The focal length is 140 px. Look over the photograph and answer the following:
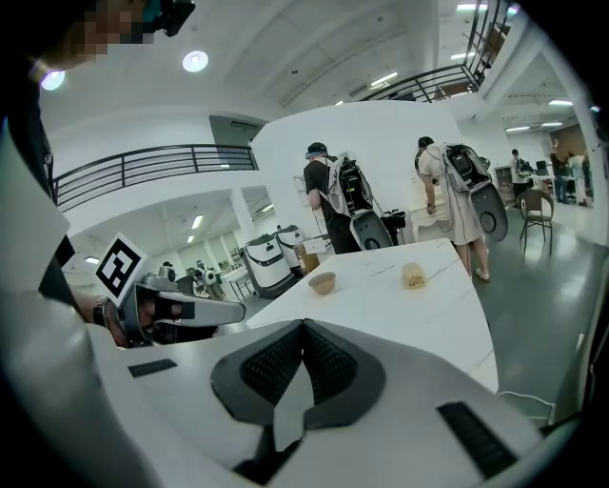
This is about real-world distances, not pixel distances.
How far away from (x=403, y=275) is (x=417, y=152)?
2297 millimetres

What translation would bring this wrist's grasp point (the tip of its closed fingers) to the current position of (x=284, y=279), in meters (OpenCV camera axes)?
(-0.338, 0.520, 2.422)

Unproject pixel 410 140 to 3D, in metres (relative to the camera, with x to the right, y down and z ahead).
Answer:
(1.573, -1.587, 1.536)

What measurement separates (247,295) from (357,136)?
12.298 ft

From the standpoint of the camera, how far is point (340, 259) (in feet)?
2.799

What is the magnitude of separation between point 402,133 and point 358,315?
259.7cm

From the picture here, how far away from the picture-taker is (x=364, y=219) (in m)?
1.121

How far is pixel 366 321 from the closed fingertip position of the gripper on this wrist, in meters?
0.307

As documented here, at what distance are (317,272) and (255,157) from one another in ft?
12.395

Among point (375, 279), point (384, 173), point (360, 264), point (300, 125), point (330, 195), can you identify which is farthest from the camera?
point (300, 125)

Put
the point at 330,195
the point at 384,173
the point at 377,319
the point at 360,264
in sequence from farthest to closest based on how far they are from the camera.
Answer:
1. the point at 384,173
2. the point at 330,195
3. the point at 360,264
4. the point at 377,319

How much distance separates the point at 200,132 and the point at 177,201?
80.14 inches

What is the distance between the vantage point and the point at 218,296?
146.88 inches

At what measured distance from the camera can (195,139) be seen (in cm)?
242.6

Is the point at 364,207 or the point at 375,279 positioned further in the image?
the point at 364,207

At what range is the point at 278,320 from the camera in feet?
1.550

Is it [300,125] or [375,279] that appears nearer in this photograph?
[375,279]

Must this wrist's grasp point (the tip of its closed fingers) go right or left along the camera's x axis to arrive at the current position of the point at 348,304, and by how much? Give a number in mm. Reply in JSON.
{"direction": "right", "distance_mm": 147}

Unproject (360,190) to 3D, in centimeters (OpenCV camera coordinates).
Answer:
(46.4, -47.9, 110.0)

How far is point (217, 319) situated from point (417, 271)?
492 mm

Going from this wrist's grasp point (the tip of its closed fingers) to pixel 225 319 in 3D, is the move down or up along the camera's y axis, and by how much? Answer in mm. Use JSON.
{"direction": "down", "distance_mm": 33}

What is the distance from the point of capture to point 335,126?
201.2 centimetres

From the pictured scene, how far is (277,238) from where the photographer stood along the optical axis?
288.2 cm

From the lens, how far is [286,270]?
261.8 cm

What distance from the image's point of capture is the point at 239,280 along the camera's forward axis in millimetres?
2779

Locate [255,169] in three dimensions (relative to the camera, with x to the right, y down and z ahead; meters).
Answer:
(-1.345, -2.171, 3.562)

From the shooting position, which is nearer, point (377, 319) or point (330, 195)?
point (377, 319)
